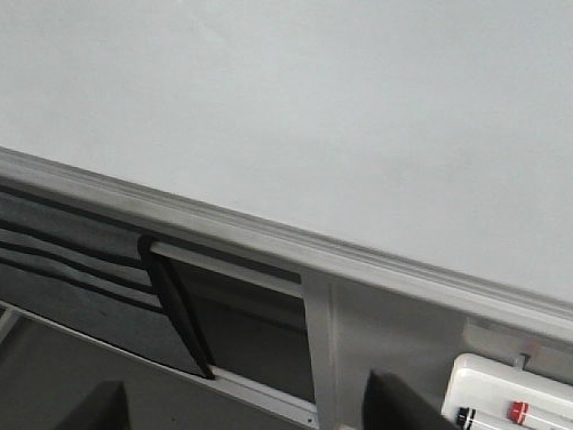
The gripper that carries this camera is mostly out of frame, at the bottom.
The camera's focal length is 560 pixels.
Input: Give the distance from the end effector fingertips to the marker at pixel x=530, y=416. Reply in plain English.
Output: The separation between the fingertips and the marker at pixel x=530, y=416 measures 31.8 cm.
